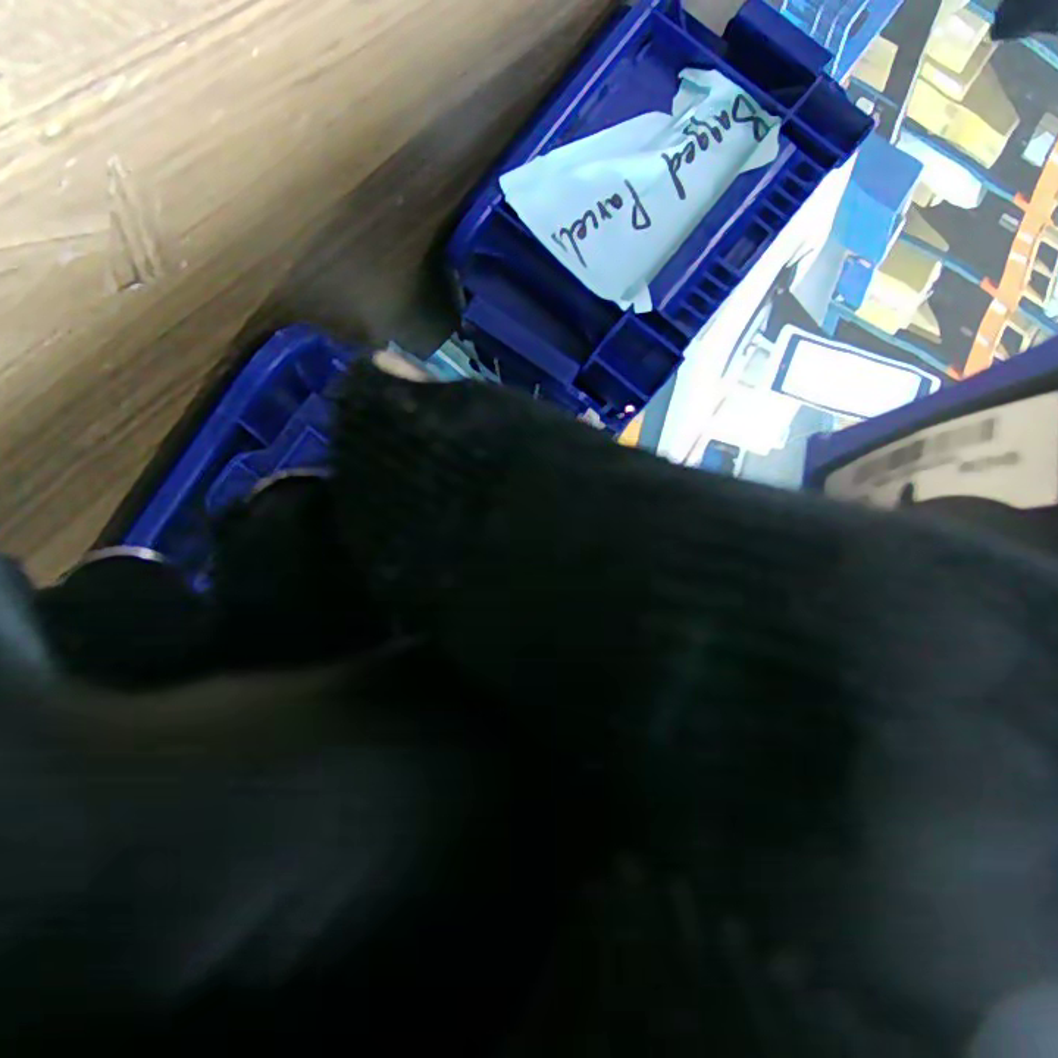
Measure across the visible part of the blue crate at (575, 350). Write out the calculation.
Real size ≈ 13.0 cm
Edges: (541, 114), (741, 279)
Size in pixels = √((741 - 541)² + (279 - 114)²) = 259 px
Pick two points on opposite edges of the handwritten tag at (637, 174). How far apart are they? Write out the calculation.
Real size ≈ 12.6 cm
Edges: (561, 260), (724, 77)
Size in pixels = √((724 - 561)² + (260 - 77)²) = 245 px
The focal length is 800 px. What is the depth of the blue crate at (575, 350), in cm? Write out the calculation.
Depth = focal length · real size / size in pixels = 800 · 13.0 / 259 = 40.2 cm
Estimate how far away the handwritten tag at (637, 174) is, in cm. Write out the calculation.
Depth = focal length · real size / size in pixels = 800 · 12.6 / 245 = 41.1 cm
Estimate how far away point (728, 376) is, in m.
0.72
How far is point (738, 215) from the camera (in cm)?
40.3
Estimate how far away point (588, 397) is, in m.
0.42
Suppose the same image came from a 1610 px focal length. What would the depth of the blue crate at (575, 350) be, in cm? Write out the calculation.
Depth = focal length · real size / size in pixels = 1610 · 13.0 / 259 = 80.8 cm
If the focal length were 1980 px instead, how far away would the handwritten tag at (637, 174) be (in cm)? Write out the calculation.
Depth = focal length · real size / size in pixels = 1980 · 12.6 / 245 = 101.8 cm
